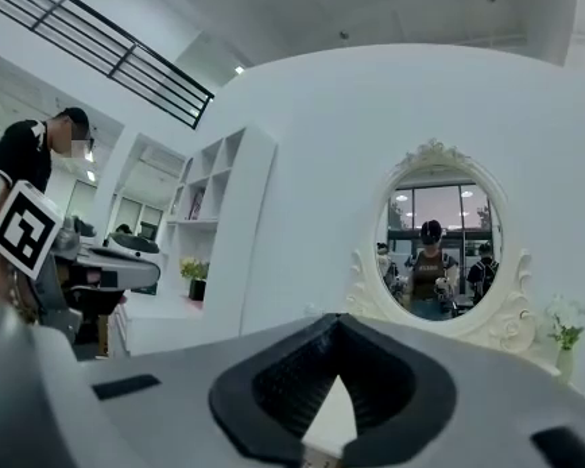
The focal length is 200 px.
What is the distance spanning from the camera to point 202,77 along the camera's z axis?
140.09 inches

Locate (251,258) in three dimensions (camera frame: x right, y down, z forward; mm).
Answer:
(-246, 145, 1228)

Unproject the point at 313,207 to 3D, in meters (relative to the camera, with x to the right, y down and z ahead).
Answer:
(0.102, -0.134, 0.997)

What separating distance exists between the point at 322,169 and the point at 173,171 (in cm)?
368.5

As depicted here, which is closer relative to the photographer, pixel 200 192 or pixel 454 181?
pixel 454 181

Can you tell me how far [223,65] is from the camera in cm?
376.0

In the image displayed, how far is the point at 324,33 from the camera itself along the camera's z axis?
11.004 feet

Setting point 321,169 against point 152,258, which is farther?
point 152,258

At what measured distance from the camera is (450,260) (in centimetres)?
55.5

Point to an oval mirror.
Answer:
[441,243]

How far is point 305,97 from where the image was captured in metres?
1.303

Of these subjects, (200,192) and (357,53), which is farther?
(200,192)

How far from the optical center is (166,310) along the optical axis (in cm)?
96.3

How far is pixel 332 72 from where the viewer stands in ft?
3.944

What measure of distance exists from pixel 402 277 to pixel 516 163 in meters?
0.608

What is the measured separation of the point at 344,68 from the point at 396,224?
1.226 metres

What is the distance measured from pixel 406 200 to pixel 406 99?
56.0 centimetres

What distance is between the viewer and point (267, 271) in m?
1.116
